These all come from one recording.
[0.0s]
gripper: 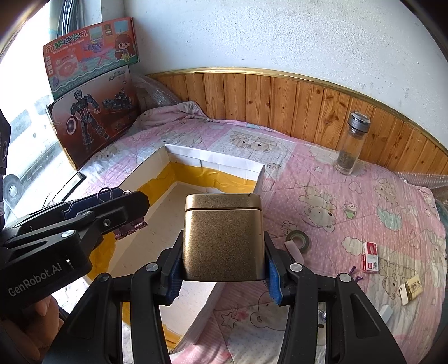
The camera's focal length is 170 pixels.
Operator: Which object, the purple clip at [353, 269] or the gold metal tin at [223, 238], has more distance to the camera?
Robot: purple clip
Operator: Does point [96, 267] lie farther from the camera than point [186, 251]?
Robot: yep
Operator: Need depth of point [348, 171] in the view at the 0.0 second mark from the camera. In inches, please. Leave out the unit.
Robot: 16.7
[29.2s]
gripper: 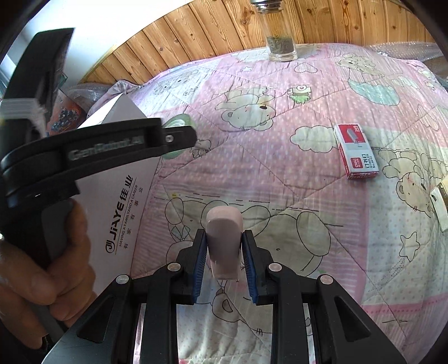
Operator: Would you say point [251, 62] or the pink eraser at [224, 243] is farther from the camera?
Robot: point [251, 62]
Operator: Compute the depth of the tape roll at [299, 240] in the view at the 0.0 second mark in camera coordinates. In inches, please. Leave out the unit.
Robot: 12.0
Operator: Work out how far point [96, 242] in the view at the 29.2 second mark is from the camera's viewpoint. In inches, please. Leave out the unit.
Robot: 6.0
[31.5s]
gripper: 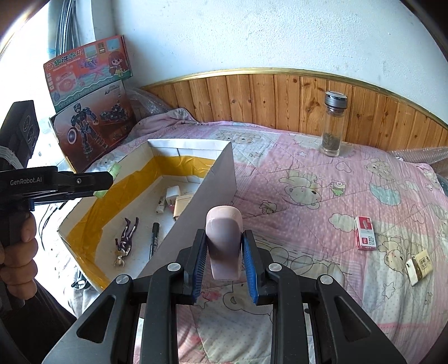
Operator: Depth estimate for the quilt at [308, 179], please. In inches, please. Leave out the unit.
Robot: 14.7
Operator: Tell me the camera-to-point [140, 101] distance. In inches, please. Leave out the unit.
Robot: 28.6
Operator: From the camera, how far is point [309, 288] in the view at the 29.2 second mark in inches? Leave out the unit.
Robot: 2.5
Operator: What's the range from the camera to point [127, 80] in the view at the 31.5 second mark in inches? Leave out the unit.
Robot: 27.9
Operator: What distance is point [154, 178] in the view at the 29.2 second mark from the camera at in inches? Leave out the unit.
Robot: 10.0
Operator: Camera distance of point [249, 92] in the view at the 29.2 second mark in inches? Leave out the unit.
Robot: 10.5
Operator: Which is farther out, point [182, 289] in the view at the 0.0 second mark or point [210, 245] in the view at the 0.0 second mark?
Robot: point [182, 289] in the view at the 0.0 second mark
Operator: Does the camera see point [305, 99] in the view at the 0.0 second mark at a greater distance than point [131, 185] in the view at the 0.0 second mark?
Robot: yep
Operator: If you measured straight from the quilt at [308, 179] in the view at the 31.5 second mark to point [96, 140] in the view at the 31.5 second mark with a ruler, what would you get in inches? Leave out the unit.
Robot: 34.8
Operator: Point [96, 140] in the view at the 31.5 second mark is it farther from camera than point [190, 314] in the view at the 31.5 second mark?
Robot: yep
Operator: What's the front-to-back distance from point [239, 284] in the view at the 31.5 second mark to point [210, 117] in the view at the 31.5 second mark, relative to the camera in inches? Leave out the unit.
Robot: 18.9
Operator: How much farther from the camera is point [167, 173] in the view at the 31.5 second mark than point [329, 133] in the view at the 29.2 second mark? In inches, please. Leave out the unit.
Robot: 10.2
